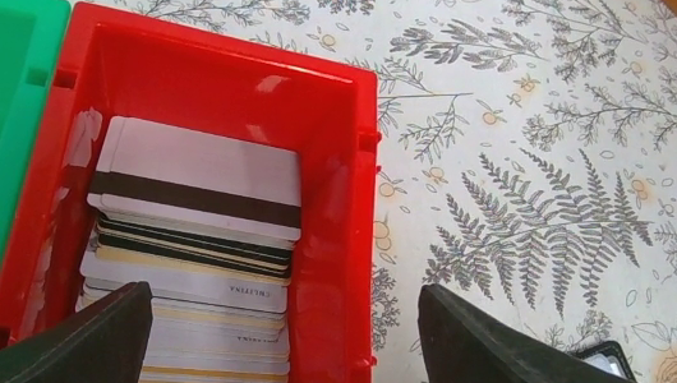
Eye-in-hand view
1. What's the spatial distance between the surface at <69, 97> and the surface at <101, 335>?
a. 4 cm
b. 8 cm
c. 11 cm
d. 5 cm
c
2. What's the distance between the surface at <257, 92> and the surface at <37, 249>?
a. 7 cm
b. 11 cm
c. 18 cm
b
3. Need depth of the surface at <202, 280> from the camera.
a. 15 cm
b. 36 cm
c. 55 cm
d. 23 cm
d
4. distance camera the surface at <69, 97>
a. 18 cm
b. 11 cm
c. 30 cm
a
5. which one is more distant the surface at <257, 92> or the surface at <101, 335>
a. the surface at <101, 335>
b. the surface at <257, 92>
b
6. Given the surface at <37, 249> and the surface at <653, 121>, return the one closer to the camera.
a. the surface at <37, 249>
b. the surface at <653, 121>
a
